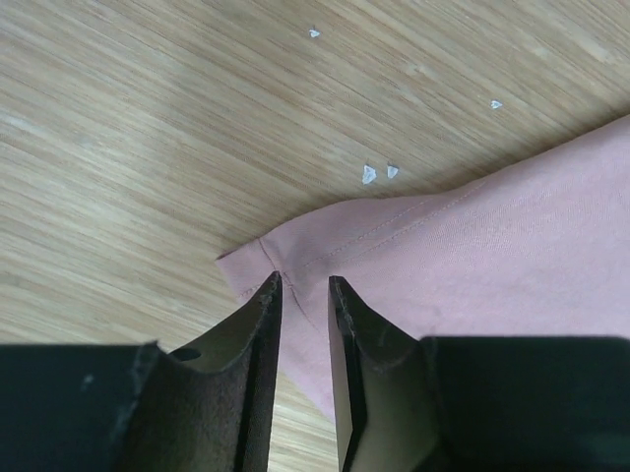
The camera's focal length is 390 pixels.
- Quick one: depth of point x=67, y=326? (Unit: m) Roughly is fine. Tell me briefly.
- From the viewpoint of this photo, point x=67, y=326 is 0.17 m away.
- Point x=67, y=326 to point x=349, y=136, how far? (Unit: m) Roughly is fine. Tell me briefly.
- A straight line from point x=67, y=326 to point x=349, y=136 would be 0.15 m long.
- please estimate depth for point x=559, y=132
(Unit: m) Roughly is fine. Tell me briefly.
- Point x=559, y=132 is at a depth of 0.17 m.
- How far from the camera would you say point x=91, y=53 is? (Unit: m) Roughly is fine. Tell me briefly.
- Point x=91, y=53 sits 0.14 m from the camera.
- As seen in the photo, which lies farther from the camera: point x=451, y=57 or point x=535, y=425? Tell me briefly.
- Checking point x=451, y=57 against point x=535, y=425, the farther from the camera turns out to be point x=451, y=57.
